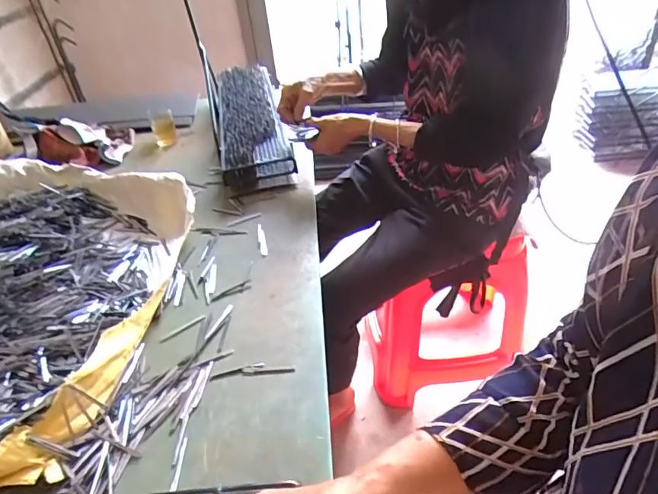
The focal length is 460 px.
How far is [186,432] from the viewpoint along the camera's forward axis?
52.6cm

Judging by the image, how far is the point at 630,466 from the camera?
10.06 inches

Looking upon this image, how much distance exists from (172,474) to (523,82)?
2.808 ft

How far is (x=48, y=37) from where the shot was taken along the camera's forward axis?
5.713ft

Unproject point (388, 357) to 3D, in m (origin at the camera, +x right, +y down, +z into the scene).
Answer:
(0.155, 0.291, 1.215)

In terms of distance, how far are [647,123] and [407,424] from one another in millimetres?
1815

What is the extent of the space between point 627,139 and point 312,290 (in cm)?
205.2

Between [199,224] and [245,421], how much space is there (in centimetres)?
44.0

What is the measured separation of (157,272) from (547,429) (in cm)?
62.4

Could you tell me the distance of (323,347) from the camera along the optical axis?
24.53 inches

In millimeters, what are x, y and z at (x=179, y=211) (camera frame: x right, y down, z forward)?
(-281, -66, 867)

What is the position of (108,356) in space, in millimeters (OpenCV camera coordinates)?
(-278, 138, 584)

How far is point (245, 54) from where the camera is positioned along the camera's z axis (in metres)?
2.49

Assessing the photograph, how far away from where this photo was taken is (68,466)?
0.50m

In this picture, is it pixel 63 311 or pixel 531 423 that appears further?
pixel 63 311

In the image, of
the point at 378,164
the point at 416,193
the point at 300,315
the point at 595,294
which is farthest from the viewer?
the point at 378,164

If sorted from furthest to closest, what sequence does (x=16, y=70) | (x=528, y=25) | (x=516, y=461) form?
(x=16, y=70) > (x=528, y=25) > (x=516, y=461)

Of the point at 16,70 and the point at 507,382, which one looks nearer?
the point at 507,382

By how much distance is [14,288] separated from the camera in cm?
71.8

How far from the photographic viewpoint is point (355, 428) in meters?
1.16

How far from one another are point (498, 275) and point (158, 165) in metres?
0.88

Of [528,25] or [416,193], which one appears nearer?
[528,25]

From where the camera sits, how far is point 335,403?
1.19m
